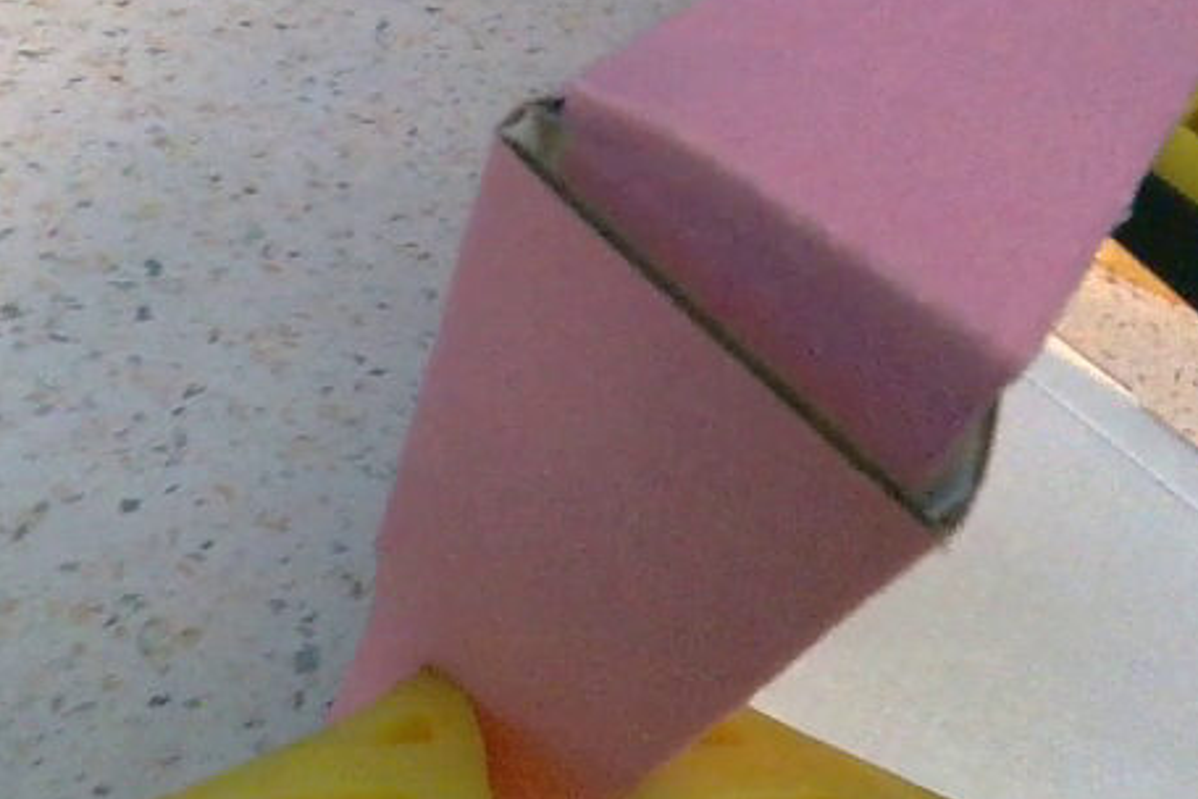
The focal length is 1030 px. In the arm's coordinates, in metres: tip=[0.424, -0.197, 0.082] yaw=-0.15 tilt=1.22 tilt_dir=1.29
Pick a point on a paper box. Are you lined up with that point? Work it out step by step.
Paper box: pixel (755, 390)
Spot straight below the gripper: (557, 739)
Offset right in the picture ≈ -0.007 m (measured in the arm's xy plane; from this camera angle, the point appears right of the landing spot)
Offset up in the picture ≈ -0.002 m
Picture right, in the arm's axes = (cos(yaw), sin(yaw)) = (cos(-0.15), sin(-0.15)) = (0.989, -0.149)
Picture up, in the arm's axes = (-sin(yaw), cos(yaw)) = (0.149, 0.989)
Move = offset right × picture right + offset up × picture up = -0.007 × (0.989, -0.149) + (-0.002) × (0.149, 0.989) = (-0.007, -0.001) m
Target = tip + move = (0.424, -0.197) + (-0.007, -0.001) = (0.417, -0.198) m
Length of the move = √((-0.007)² + (-0.001)²) = 0.007 m
Lined up (within 0.02 m)? 0.007 < 0.02, so yes
